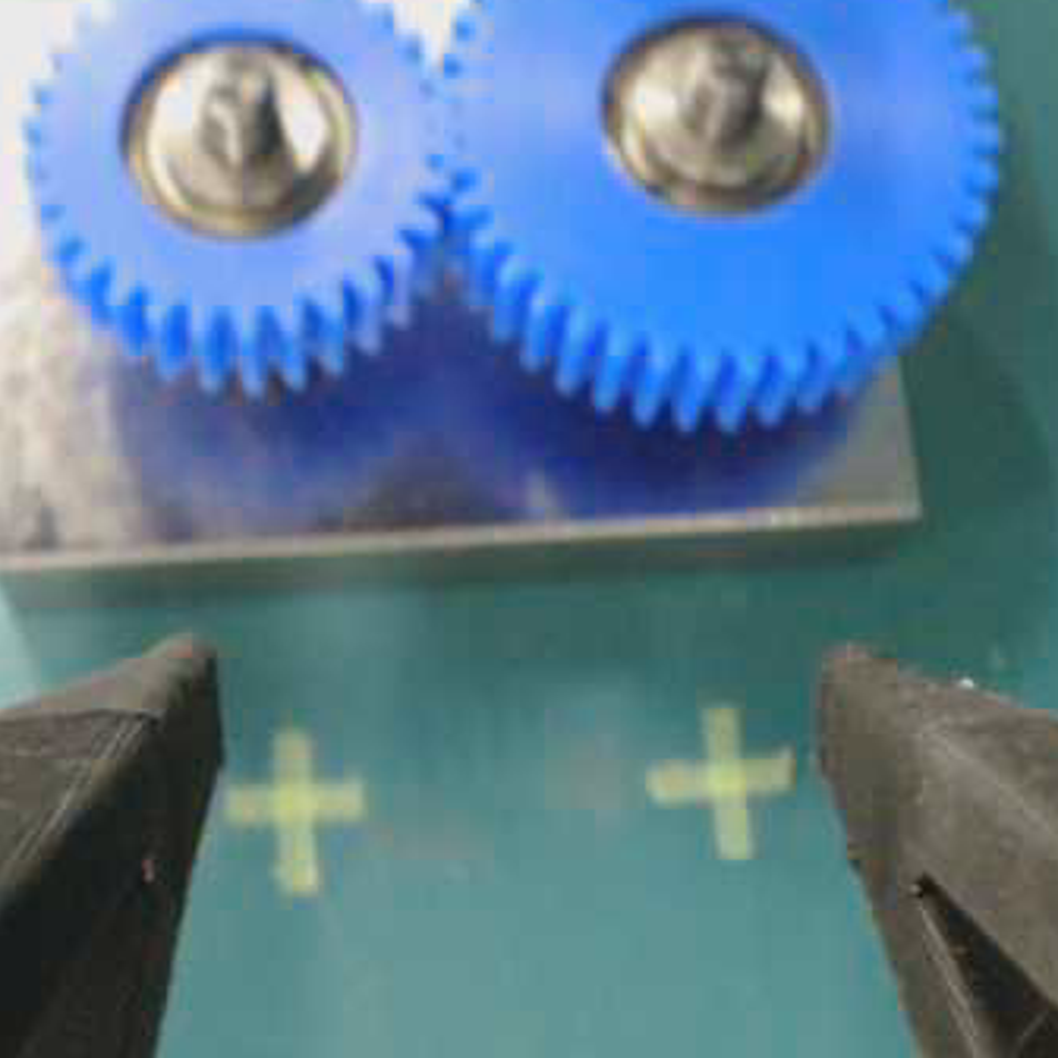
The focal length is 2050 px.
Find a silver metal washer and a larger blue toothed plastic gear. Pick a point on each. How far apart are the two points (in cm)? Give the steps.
Silver metal washer: pixel (237, 136), depth ≈ 28.6 cm
Larger blue toothed plastic gear: pixel (672, 310), depth ≈ 28.7 cm
Offset in the image plane ≈ 6.5 cm
Depth offset = 28.7 - 28.6 = 0.1 cm
Total distance = √(offset in the image plane² + depth offset²) = √(6.5² + 0.1²) = 6.5 cm
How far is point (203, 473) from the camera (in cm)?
32.1
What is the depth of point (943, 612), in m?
0.343
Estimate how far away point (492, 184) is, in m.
0.291
